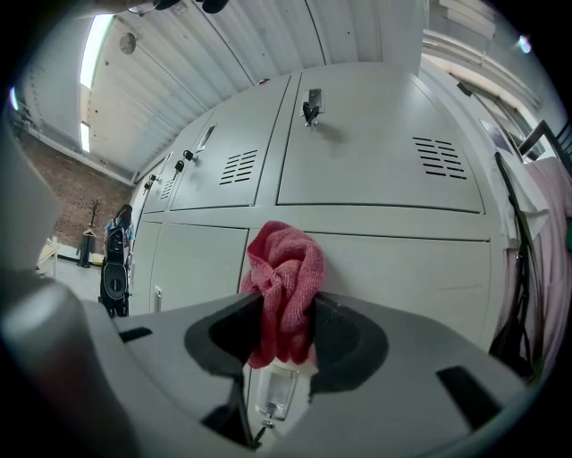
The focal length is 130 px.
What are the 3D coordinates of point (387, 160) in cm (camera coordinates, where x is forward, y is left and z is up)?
(12.3, -11.5, 7.5)

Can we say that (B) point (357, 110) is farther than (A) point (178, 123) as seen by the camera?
No

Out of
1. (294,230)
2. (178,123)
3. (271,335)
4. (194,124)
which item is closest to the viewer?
(271,335)

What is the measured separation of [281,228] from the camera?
0.124 m

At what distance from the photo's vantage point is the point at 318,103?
186 millimetres

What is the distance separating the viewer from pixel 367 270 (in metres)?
0.106

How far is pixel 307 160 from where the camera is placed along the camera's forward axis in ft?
0.526

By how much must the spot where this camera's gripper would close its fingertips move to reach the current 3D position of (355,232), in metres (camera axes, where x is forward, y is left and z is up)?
(0.012, -0.072, 0.048)

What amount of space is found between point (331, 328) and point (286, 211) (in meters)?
0.117

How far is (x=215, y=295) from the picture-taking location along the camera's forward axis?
155mm

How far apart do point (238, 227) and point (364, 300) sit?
0.530ft

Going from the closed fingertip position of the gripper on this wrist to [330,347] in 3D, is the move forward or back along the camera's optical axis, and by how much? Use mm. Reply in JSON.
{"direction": "back", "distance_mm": 42}

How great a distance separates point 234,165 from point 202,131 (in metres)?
0.295

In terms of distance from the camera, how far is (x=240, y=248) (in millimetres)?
159

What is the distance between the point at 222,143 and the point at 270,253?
28.0cm

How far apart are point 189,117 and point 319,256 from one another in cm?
232.9

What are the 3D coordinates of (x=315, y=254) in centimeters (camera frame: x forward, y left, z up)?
(9.6, -2.1, -2.1)

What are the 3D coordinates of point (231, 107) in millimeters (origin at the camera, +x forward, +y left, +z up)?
(312, 167, 359)

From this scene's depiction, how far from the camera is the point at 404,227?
0.102 metres

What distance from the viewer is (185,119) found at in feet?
4.265

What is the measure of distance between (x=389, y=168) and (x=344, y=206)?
7.0 centimetres

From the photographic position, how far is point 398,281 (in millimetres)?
93

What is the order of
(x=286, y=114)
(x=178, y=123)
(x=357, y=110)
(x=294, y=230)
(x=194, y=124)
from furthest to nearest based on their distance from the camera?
(x=178, y=123)
(x=194, y=124)
(x=286, y=114)
(x=357, y=110)
(x=294, y=230)

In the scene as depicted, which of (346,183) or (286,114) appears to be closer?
(346,183)

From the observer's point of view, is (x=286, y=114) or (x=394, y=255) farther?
(x=286, y=114)

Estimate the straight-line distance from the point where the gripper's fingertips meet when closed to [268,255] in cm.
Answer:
3.1

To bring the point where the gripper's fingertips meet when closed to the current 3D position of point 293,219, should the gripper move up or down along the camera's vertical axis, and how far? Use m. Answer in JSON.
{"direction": "up", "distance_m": 0.061}
